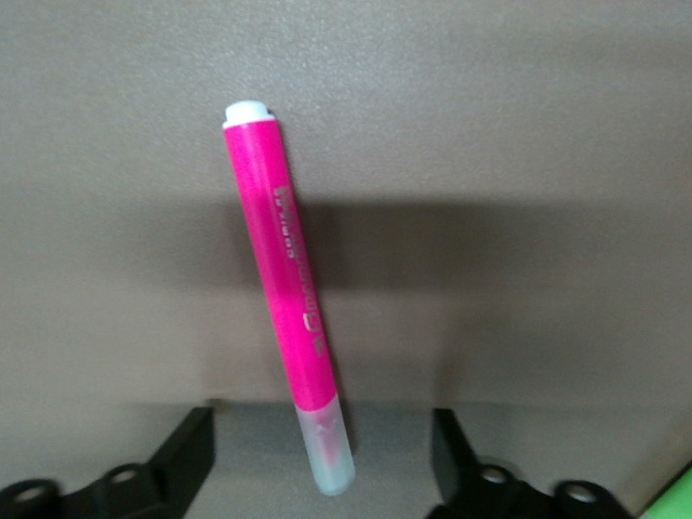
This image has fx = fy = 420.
[request] Edge to edge, how wide is the pink marker?
(A) 0.6 inches
(B) 1.1 inches
[reply] (A)
